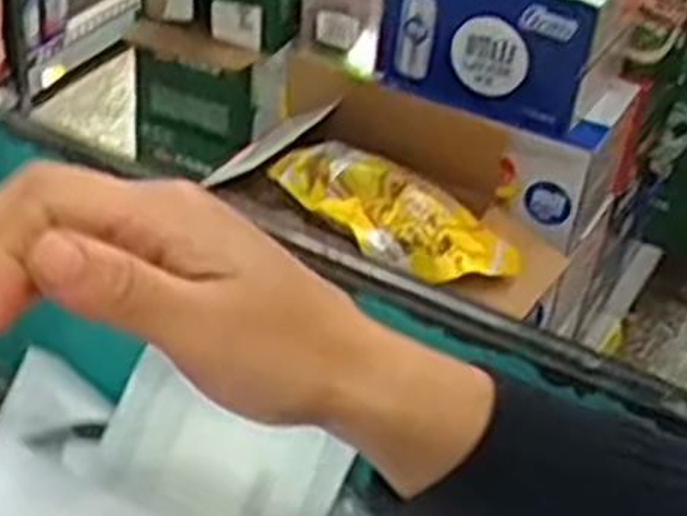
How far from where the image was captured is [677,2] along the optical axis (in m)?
1.577

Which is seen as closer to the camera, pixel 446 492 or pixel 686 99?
pixel 446 492

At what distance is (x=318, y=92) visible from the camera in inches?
65.78

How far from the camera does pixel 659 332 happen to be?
240.2 centimetres

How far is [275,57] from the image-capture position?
5.457 ft

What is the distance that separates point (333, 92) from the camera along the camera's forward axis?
5.447ft

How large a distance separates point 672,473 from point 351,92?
1.300 metres

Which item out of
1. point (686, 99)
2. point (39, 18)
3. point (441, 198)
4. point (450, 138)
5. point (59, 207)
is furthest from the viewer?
point (39, 18)

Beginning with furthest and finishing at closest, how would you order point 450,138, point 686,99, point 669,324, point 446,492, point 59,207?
point 669,324 > point 686,99 > point 450,138 > point 446,492 > point 59,207

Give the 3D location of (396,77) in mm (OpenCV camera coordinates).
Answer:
(71, -242, 1601)

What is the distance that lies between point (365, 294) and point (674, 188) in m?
1.727

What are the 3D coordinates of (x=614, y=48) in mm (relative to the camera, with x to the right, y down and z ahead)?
(379, -293, 1696)

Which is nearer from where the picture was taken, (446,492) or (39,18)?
(446,492)

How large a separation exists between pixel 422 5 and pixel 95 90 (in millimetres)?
1413

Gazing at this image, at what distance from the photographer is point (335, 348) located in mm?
338

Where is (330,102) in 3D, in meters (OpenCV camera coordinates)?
(-0.019, -0.218, 1.668)

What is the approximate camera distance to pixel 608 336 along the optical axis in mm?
2177

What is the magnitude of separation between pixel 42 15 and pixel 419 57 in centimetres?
141.1

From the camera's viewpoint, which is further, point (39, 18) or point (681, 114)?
point (39, 18)

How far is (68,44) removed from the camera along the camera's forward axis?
2.773 metres

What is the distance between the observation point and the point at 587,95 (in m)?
1.758

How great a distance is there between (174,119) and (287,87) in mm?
216

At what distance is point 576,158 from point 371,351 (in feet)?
3.871
